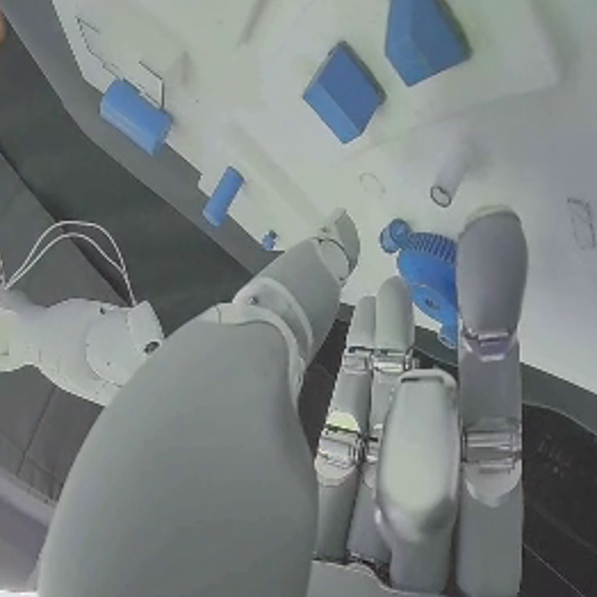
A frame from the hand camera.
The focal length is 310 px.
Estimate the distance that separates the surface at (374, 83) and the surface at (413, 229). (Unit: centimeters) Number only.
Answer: 8.6
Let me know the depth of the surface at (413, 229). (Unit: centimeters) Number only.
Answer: 17.2
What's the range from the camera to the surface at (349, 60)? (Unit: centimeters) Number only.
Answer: 9.6
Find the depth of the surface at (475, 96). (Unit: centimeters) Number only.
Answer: 7.8
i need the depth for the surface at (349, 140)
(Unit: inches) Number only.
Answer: 4.2
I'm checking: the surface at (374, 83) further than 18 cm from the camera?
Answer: No
